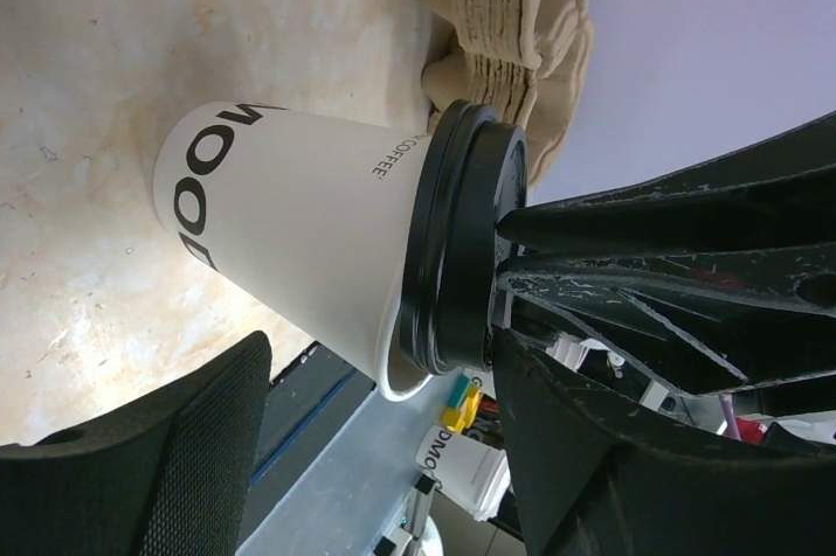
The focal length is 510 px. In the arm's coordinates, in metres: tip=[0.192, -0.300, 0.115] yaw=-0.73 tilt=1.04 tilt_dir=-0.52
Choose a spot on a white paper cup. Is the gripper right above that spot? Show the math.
White paper cup: at (284, 187)
Where the gripper would land: (281, 297)
Gap right in the image ≈ 0.011 m
Gap up in the image ≈ 0.034 m
Image right, in the arm's axes = (cos(yaw), sin(yaw)) = (cos(-0.73), sin(-0.73)) = (0.745, -0.667)
Image up, in the arm's axes = (-sin(yaw), cos(yaw)) = (0.667, 0.745)
Move = gap right · image right + gap up · image up = 0.011 · (0.745, -0.667) + 0.034 · (0.667, 0.745) = (0.031, 0.018) m
Goal = tip + move = (0.192, -0.300) + (0.031, 0.018) = (0.223, -0.282) m
Distance to move = √(0.031² + 0.018²) = 0.036 m
Lined up (within 0.02 m)? 0.036 ≥ 0.02, so no
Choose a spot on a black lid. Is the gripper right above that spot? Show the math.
Black lid: at (474, 171)
Where the gripper would land: (281, 297)
Gap right in the image ≈ 0.026 m
Gap up in the image ≈ 0.047 m
Image right, in the arm's axes = (cos(yaw), sin(yaw)) = (cos(-0.73), sin(-0.73)) = (0.745, -0.667)
Image up, in the arm's axes = (-sin(yaw), cos(yaw)) = (0.667, 0.745)
Move = gap right · image right + gap up · image up = 0.026 · (0.745, -0.667) + 0.047 · (0.667, 0.745) = (0.051, 0.018) m
Goal = tip + move = (0.192, -0.300) + (0.051, 0.018) = (0.243, -0.282) m
Distance to move = √(0.051² + 0.018²) = 0.054 m
Lined up (within 0.02 m)? 0.054 ≥ 0.02, so no
